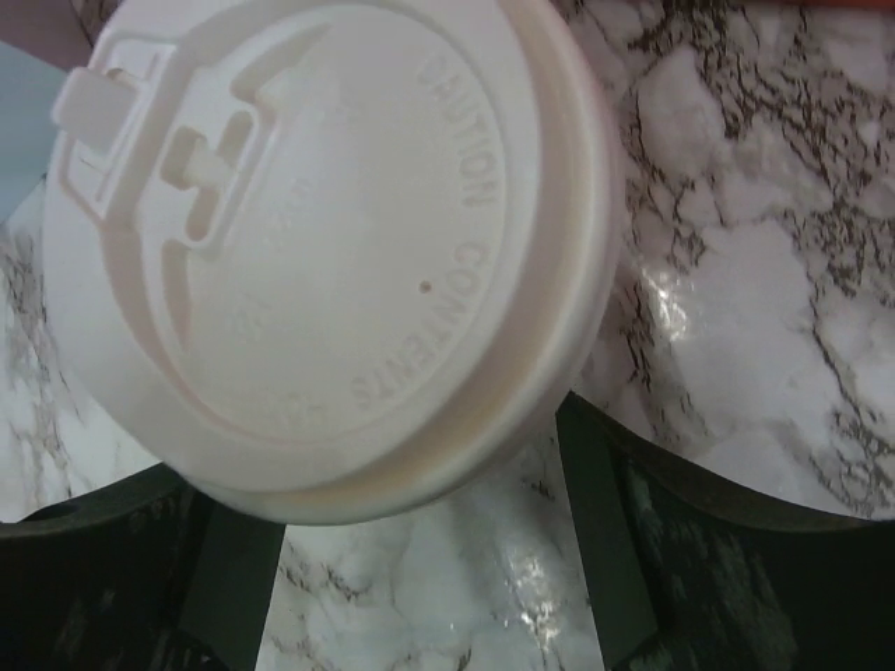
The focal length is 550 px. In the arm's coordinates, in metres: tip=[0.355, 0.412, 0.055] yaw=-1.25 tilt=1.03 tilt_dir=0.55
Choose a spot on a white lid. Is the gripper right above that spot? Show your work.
White lid: pixel (309, 215)
Going straight down, the gripper lands at: (428, 410)
Offset right in the image ~ 0.019 m (measured in the arm's xy plane; from this camera angle, the point appears left of the landing spot)
Offset up in the image ~ 0.025 m
Image right, in the arm's axes = (cos(yaw), sin(yaw)) = (cos(-1.25), sin(-1.25)) = (0.315, -0.949)
Image up, in the arm's axes = (-sin(yaw), cos(yaw)) = (0.949, 0.315)
Move = offset right * image right + offset up * image up = 0.019 * (0.315, -0.949) + 0.025 * (0.949, 0.315) = (0.030, -0.010) m
Target = tip + move = (0.355, 0.412) + (0.030, -0.010) = (0.385, 0.402) m
Distance to move = sqrt(0.030**2 + (-0.010)**2) = 0.032 m
Lined up (within 0.02 m)? 0.032 >= 0.02, so no
